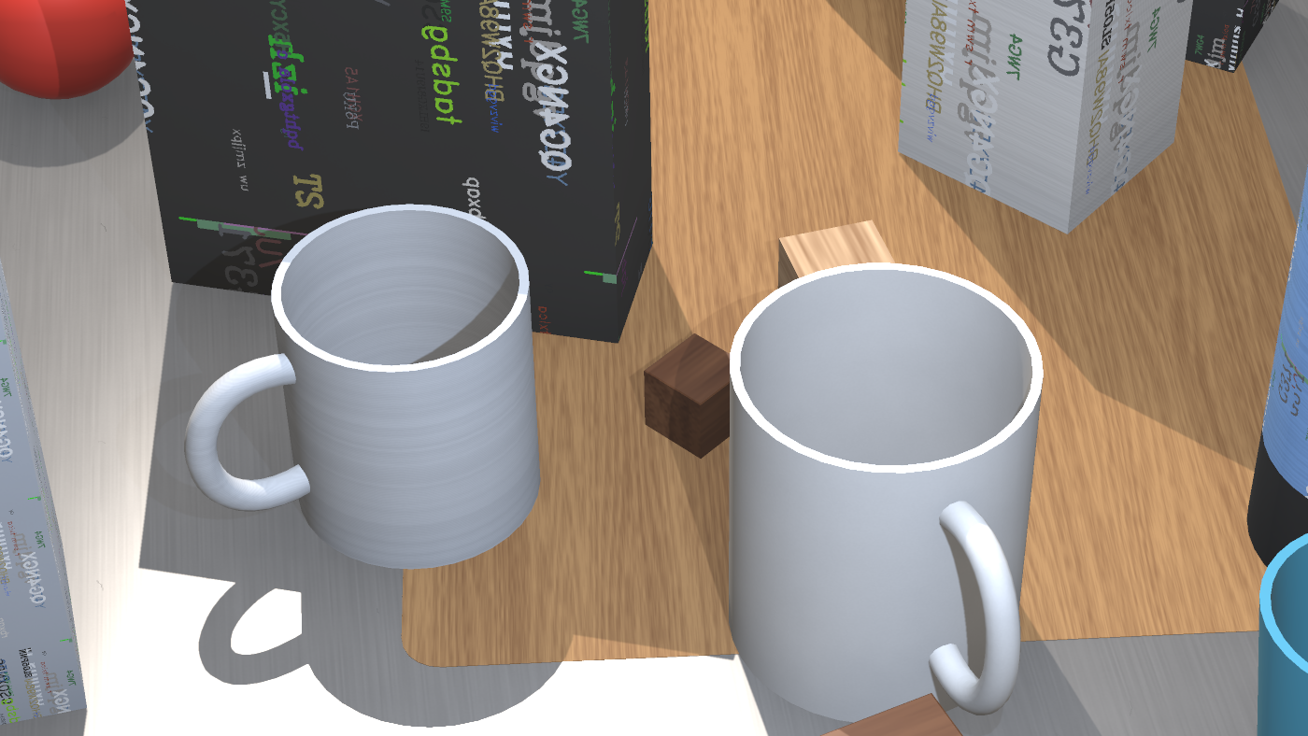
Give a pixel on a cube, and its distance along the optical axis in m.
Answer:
(689,395), 0.945 m

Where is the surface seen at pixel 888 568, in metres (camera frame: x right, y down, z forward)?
(0.067, 0.057, 0.828)

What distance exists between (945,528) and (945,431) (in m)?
0.091

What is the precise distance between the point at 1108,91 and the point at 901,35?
0.455ft

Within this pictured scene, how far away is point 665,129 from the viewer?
3.583ft

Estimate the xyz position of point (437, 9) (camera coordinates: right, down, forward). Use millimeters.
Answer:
(-69, -114, 922)

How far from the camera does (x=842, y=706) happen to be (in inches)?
34.25

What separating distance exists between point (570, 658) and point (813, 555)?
102 mm

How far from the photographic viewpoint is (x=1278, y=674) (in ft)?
2.572

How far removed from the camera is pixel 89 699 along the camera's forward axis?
2.905 ft

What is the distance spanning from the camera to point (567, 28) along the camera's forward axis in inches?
36.04

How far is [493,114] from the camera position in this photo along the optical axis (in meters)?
0.945

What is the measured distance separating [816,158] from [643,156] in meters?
0.101

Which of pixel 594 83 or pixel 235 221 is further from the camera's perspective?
pixel 235 221

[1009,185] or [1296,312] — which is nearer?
[1296,312]

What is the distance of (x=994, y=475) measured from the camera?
818 millimetres

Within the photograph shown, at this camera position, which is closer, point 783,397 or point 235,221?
point 783,397

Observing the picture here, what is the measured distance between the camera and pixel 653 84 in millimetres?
1113
